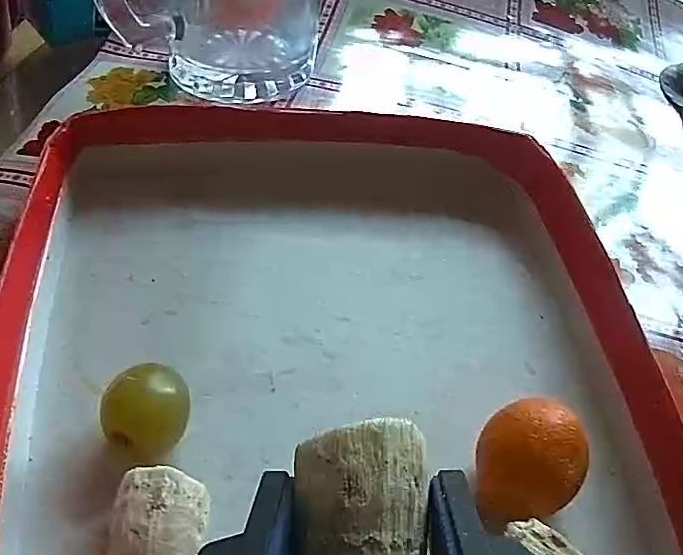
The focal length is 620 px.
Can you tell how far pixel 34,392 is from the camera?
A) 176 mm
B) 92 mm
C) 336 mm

A

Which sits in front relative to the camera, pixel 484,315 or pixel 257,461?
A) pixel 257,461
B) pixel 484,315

A

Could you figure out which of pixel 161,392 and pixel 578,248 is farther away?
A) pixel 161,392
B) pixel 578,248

B

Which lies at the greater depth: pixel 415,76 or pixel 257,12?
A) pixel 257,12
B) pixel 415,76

B

